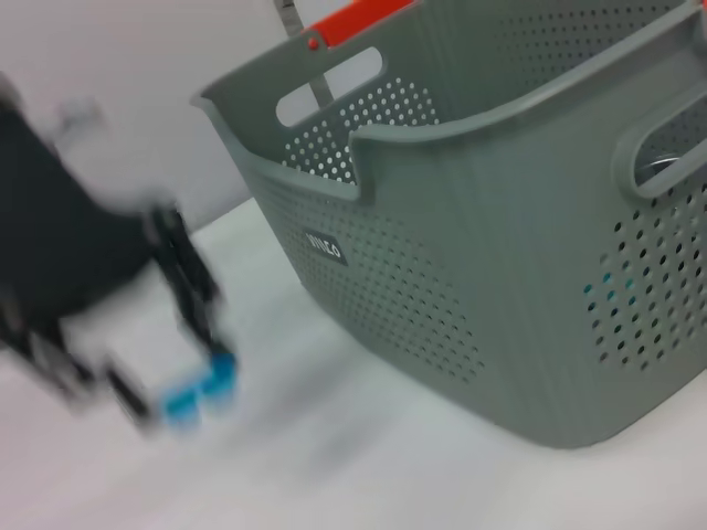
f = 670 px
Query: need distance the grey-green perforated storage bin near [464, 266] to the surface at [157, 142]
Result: A string stretched from the grey-green perforated storage bin near [464, 266] to the surface at [157, 142] would measure 613 millimeters.
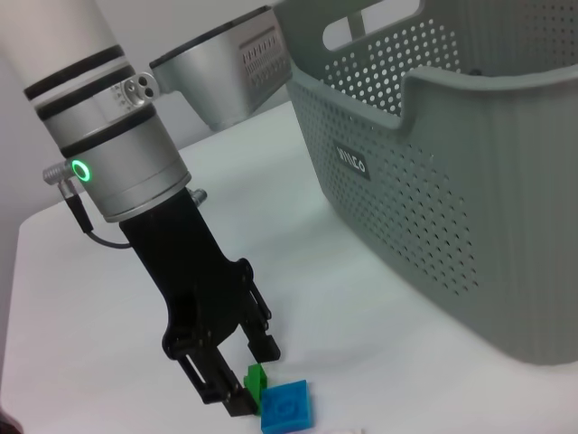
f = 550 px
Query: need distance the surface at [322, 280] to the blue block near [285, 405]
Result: A string stretched from the surface at [322, 280] to the blue block near [285, 405] would measure 133 millimeters.
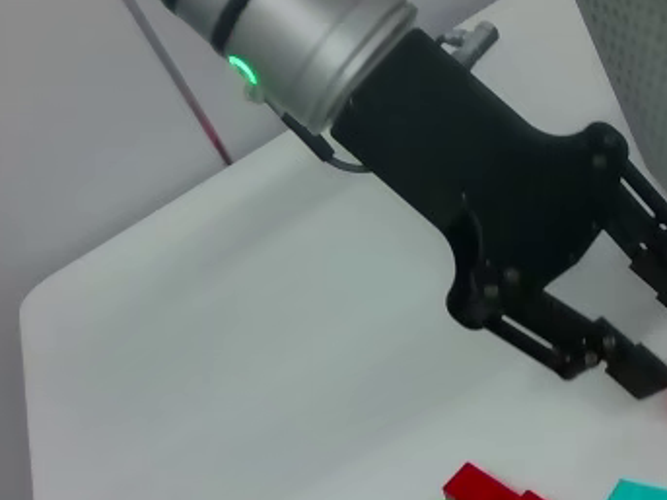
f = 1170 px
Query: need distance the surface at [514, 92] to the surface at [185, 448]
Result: A string stretched from the surface at [514, 92] to the surface at [185, 448] would measure 299 millimeters.
